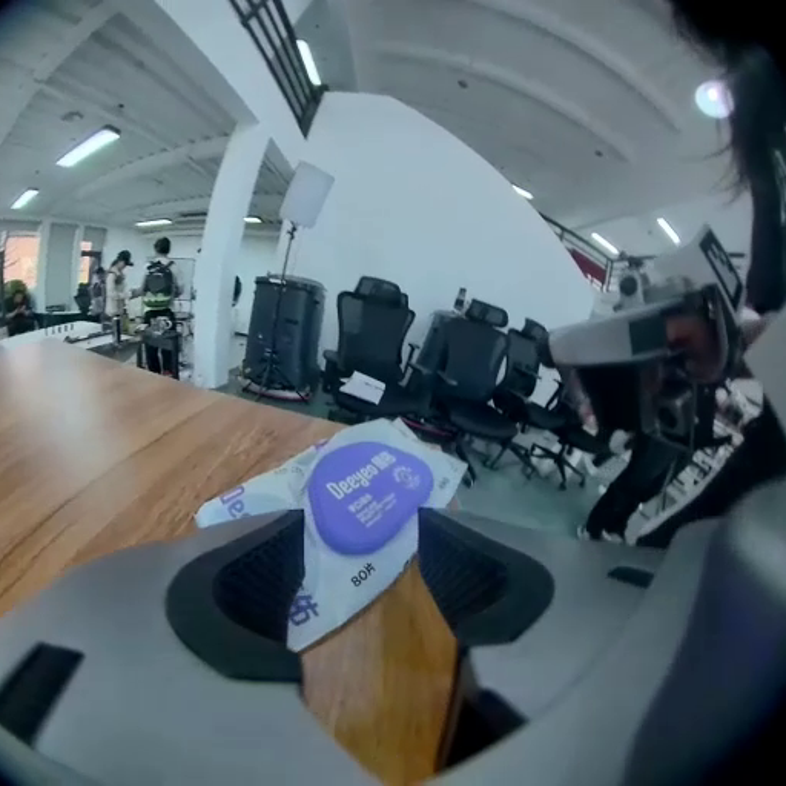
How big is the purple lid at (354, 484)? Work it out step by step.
Real size ≈ 7.8 cm
Edges: (324, 456), (401, 527)
Size in pixels = √((401 - 324)² + (527 - 456)²) = 105 px
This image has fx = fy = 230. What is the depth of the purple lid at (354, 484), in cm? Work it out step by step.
Distance = focal length × real size / size in pixels = 230 × 7.8 / 105 = 17.1 cm
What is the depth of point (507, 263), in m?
2.049
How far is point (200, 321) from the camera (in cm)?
171.3
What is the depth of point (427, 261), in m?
2.093
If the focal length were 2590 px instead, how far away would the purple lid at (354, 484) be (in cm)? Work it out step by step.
Distance = focal length × real size / size in pixels = 2590 × 7.8 / 105 = 192.4 cm
